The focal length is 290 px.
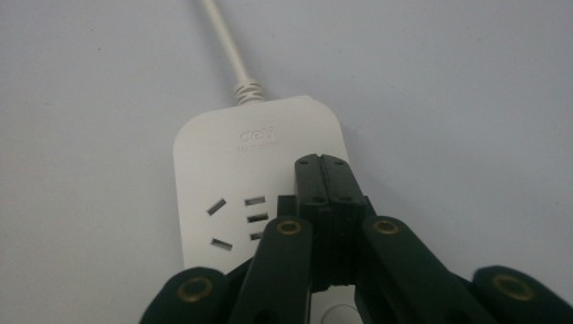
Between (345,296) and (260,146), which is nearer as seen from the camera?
(345,296)

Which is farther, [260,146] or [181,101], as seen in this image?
[181,101]

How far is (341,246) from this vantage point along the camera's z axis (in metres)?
0.07

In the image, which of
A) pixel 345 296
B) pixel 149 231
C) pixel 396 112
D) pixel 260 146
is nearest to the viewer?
pixel 345 296

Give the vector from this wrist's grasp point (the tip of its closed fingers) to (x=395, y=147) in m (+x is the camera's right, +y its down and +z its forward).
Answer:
(0.046, -0.014, 0.036)

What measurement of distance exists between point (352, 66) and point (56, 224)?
0.16m

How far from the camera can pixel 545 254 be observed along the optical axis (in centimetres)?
13.8

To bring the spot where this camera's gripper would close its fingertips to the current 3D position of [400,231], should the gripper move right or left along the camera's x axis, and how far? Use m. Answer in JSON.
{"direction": "right", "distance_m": 0.018}

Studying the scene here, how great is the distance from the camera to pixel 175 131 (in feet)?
0.48

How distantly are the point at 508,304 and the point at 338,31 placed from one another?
150mm

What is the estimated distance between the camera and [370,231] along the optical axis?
0.07 m

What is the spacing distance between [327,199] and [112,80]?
0.14 m

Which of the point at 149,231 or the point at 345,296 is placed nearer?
the point at 345,296

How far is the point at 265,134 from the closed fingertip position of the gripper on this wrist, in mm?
24

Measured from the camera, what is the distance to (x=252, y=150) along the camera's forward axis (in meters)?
0.11

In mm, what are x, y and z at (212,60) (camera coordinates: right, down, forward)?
(-39, -54, 157)

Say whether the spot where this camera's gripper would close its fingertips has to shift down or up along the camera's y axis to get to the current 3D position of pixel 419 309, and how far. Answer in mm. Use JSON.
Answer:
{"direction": "down", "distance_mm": 18}

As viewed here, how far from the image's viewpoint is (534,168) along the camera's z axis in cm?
14.9

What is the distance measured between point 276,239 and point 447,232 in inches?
4.25

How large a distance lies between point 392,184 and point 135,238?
0.403 ft

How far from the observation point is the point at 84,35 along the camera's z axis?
0.518ft

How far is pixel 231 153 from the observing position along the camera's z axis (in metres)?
0.11

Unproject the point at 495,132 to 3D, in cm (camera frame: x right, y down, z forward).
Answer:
(11.0, -1.5, 15.3)

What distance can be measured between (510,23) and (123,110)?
0.726 ft

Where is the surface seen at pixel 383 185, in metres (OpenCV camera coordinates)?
(0.047, 0.012, 0.143)

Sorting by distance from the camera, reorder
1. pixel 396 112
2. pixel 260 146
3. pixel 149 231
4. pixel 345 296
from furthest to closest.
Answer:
pixel 396 112, pixel 149 231, pixel 260 146, pixel 345 296

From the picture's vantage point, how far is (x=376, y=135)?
149 mm
